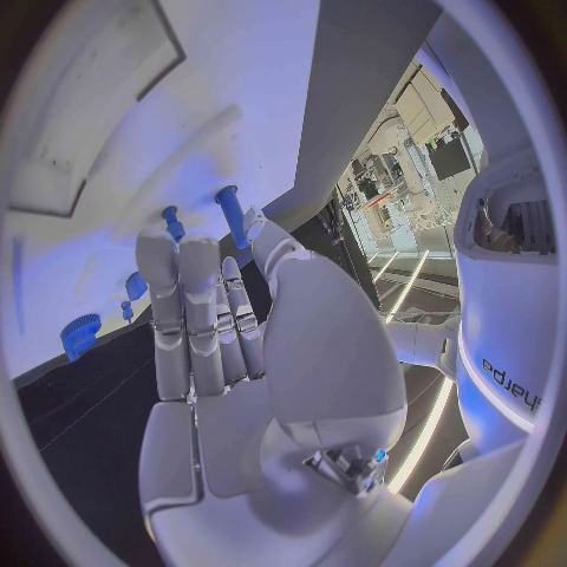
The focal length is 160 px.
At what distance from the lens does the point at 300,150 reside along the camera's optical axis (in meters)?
0.153

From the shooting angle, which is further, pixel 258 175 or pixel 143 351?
pixel 143 351

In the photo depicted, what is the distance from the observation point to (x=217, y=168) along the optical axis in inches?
4.03

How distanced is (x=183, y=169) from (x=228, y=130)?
0.112 ft

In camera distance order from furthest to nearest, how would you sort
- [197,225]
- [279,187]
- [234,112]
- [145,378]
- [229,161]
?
[145,378] > [279,187] > [197,225] > [229,161] > [234,112]

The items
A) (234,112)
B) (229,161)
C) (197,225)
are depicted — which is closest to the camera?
(234,112)

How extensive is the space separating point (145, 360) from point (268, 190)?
0.939 metres

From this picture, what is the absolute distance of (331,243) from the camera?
67.6 cm

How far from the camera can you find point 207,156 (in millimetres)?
86

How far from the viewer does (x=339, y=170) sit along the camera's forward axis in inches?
11.55

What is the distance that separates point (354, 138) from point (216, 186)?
0.701 feet

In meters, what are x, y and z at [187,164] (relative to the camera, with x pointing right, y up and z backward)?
(-0.057, 0.059, -0.080)

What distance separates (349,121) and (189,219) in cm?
19.5

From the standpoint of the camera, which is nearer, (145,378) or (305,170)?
(305,170)

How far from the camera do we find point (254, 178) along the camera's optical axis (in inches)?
5.90

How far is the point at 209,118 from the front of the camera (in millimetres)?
64

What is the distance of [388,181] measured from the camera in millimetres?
2286

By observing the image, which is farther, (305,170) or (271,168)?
(305,170)

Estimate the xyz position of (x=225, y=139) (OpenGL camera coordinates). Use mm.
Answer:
(-34, 75, -85)

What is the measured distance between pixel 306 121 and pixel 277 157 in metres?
0.041

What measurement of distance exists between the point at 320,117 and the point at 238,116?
0.088 metres

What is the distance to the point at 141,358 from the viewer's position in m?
0.627

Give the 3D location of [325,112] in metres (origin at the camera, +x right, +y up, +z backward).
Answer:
(0.044, 0.127, -0.112)
